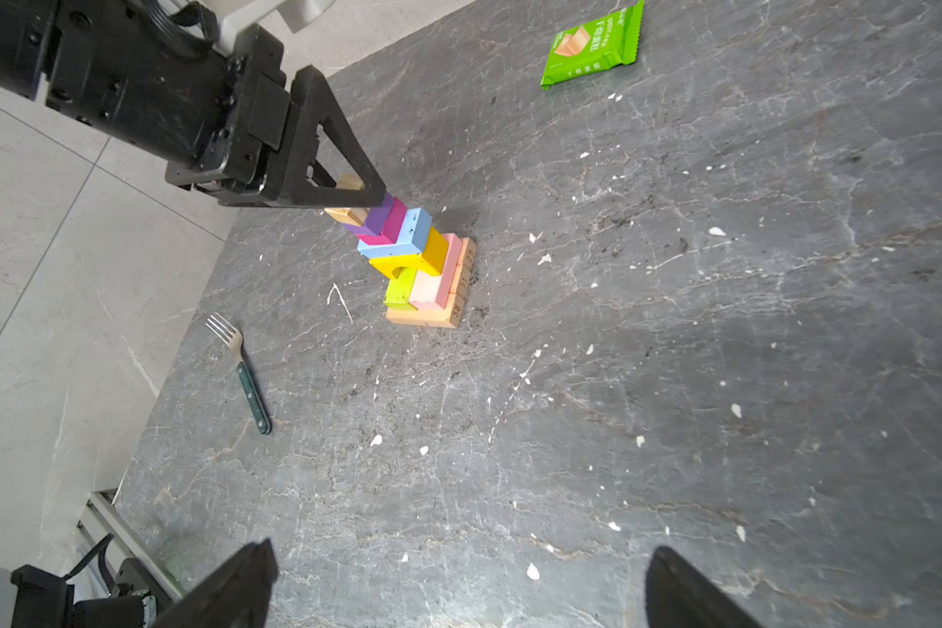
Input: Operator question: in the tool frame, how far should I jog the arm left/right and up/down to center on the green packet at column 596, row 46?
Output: Shift 12.1 centimeters to the right and 14.7 centimeters up.
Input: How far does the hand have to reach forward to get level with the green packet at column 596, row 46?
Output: Looks like 33.7 centimeters.
